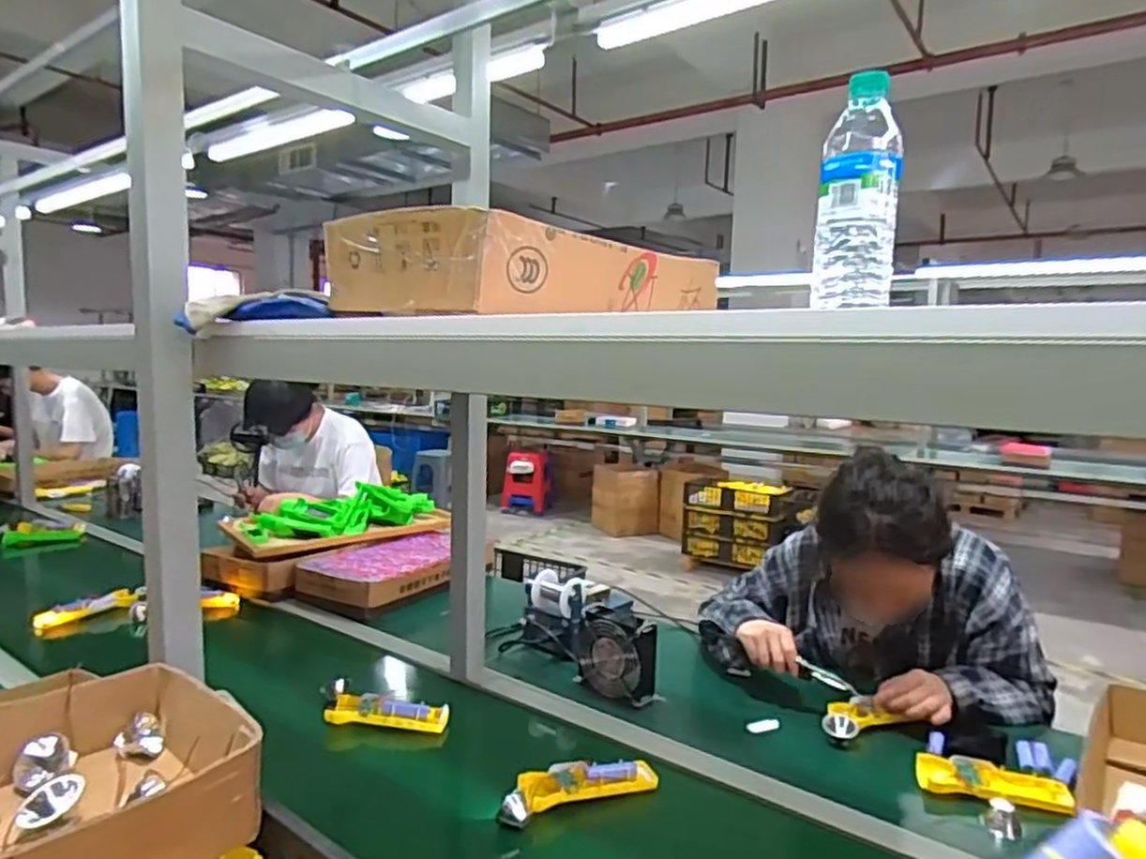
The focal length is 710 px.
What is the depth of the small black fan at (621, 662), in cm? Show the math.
Edges: (616, 609), (616, 701)
Real size ~ 14.1 cm
Apparent size = 701 - 609 = 92 px
Depth = focal length * real size / apparent size = 710 * 14.1 / 92 = 108.8 cm
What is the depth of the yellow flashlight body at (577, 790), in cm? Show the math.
Edges: (496, 818), (655, 773)
Real size ~ 19.6 cm
Apparent size = sqrt((655 - 496)**2 + (818 - 773)**2) = 165 px
Depth = focal length * real size / apparent size = 710 * 19.6 / 165 = 84.3 cm
